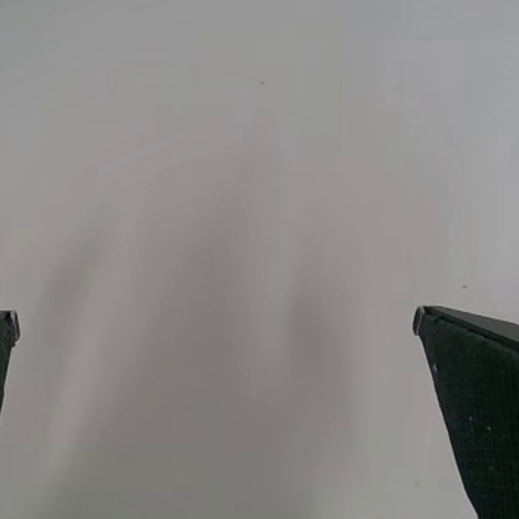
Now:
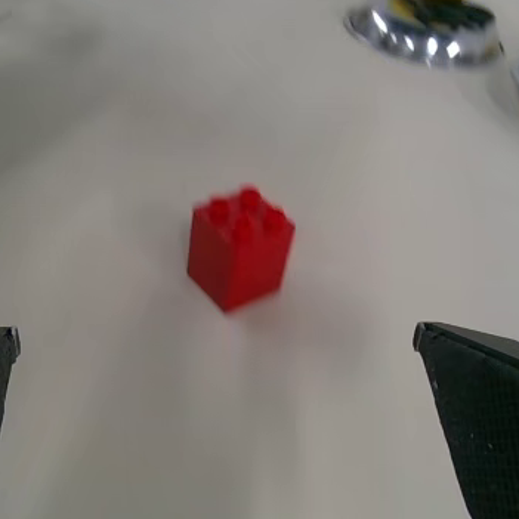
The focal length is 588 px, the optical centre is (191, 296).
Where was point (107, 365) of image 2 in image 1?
[171, 253]
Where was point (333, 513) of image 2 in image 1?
[405, 427]
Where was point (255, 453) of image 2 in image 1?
[323, 357]
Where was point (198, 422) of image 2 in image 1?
[265, 320]
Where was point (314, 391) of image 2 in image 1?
[392, 302]
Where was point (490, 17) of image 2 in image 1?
out of view
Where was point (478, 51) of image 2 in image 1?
out of view
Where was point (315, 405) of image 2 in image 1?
[392, 317]
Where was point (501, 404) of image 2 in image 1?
on the gripper
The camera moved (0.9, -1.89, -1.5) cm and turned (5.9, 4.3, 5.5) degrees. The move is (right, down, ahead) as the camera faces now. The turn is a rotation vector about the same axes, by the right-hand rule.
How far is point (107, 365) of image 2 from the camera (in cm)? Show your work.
Match in image 1: (171, 253)
Lens distortion: small
Corrected for the turn = (171, 253) rotated by (-5.9, -4.3, -5.5) degrees = (126, 318)
Shift in y = 318 - 365 = -47 px
Pixels from centre = 318 - 296 = 22 px
Depth = (focal length * move down - pixels from centre * move ahead) / shift = (588 * (-1.89) - 22 * (-1.5)) / (-47) = (-1111.32 - (-33)) / (-47) = -1078.32 / (-47) = 22.9 cm
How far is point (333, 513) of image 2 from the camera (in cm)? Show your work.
Match in image 1: (405, 427)
Lens distortion: small
Corrected for the turn = (405, 427) rotated by (-5.9, -4.3, -5.5) degrees = (376, 469)
Shift in y = 469 - 513 = -44 px
Pixels from centre = 469 - 296 = 173 px
Depth = (focal length * move down - pixels from centre * move ahead) / shift = (588 * (-1.89) - 173 * (-1.5)) / (-44) = (-1111.32 - (-259.5)) / (-44) = -851.82 / (-44) = 19.4 cm
